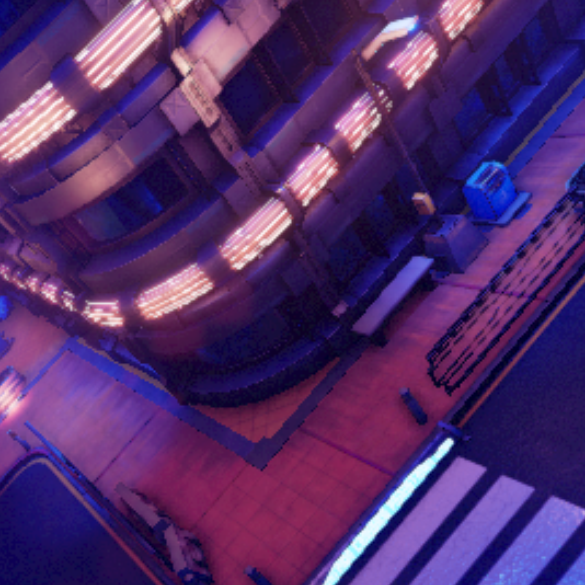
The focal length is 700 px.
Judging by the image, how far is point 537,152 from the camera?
2072cm

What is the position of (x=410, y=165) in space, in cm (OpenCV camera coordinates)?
(247, -266, 1774)

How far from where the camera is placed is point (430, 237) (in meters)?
18.7

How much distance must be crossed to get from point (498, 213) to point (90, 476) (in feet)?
43.7

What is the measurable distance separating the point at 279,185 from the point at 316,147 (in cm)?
128

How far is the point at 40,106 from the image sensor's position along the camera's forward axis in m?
13.5

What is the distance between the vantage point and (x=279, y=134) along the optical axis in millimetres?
16710

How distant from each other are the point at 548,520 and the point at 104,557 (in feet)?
36.7

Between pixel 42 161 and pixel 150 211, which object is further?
pixel 150 211

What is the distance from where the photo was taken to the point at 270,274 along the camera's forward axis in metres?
17.3

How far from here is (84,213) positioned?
54.8 ft

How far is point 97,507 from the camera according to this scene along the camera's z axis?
63.2 ft

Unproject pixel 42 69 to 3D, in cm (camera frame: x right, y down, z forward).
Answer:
(-481, -414, 1380)

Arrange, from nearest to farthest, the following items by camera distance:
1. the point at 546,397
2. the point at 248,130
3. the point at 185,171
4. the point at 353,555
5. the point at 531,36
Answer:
the point at 353,555
the point at 546,397
the point at 185,171
the point at 248,130
the point at 531,36

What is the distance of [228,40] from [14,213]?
6.08 meters

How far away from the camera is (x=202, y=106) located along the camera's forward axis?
15171mm

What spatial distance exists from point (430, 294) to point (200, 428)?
6909 millimetres

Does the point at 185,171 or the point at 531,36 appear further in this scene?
the point at 531,36

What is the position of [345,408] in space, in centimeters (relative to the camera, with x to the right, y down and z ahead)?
(118, 285, 1716)

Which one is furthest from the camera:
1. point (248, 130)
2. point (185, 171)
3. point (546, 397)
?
point (248, 130)

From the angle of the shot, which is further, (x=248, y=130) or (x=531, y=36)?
(x=531, y=36)

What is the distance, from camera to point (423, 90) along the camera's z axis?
62.3ft

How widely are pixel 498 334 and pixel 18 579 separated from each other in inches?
582
